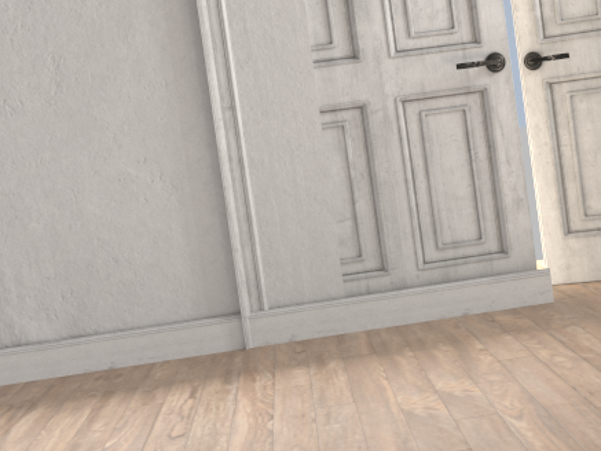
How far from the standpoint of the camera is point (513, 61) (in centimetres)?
4501

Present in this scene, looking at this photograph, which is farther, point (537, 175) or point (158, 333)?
point (537, 175)

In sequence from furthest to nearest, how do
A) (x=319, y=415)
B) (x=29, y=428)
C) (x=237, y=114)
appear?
(x=237, y=114), (x=29, y=428), (x=319, y=415)

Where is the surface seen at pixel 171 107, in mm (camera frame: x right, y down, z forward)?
(-497, -457, 4797)

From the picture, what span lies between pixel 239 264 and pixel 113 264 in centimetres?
49

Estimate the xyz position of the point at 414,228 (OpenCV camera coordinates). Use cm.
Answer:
(46, 1, 486)

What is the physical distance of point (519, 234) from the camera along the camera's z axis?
192 inches

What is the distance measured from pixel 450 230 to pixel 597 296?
65cm

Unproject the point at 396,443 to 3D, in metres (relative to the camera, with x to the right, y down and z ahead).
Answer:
(0.24, 0.55, 3.08)

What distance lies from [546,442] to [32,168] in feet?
8.59

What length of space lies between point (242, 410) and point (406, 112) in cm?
162

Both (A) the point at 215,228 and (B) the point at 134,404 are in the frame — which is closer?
(B) the point at 134,404

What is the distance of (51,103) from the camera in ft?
15.7

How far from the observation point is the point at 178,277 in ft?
15.9

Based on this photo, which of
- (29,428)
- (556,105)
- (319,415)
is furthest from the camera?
(556,105)

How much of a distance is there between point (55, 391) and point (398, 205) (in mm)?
1472

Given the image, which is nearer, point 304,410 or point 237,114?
point 304,410

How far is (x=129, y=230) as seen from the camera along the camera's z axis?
4.83 meters

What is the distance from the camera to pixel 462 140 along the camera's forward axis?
4867mm

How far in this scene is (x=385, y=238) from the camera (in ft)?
15.9

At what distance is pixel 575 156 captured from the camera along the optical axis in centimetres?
519

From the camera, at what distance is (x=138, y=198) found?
482 centimetres

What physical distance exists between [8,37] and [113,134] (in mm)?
531
